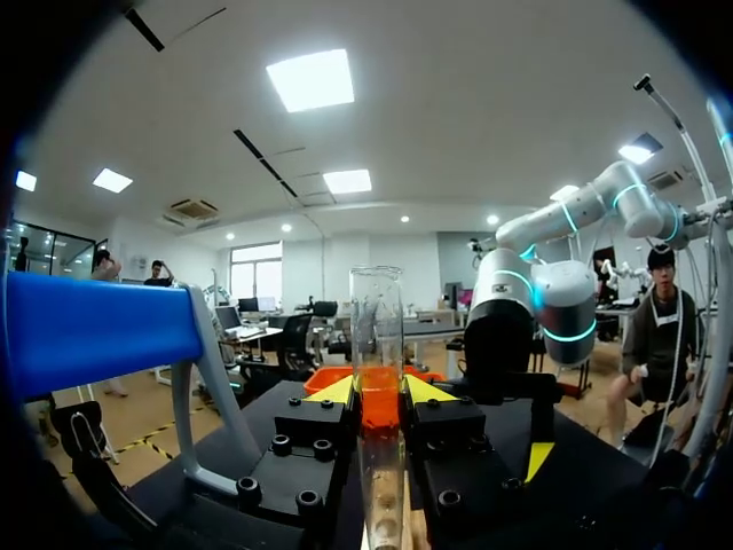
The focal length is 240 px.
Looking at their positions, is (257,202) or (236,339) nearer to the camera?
(236,339)

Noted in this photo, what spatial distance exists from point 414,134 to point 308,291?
398.5 cm

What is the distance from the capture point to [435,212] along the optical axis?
13.983 feet

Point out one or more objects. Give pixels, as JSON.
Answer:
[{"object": "test tube", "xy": [378, 332]}]

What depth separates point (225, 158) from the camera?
2064mm

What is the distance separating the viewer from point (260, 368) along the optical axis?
131.8 cm

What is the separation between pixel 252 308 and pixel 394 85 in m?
5.365

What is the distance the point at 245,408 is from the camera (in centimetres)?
45.9

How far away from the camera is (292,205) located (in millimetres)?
3782

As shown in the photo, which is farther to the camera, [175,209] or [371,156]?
[175,209]

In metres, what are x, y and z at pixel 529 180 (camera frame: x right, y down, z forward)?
(2.277, -1.608, 2.899)

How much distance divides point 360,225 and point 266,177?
2392 mm

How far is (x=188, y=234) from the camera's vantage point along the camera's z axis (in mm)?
3742

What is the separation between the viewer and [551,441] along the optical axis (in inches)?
5.11

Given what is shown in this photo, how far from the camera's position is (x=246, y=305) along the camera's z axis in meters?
5.242

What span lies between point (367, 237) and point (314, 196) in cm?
197.6

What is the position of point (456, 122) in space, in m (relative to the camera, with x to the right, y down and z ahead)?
(0.763, -1.621, 1.900)

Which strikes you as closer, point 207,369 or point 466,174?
point 207,369
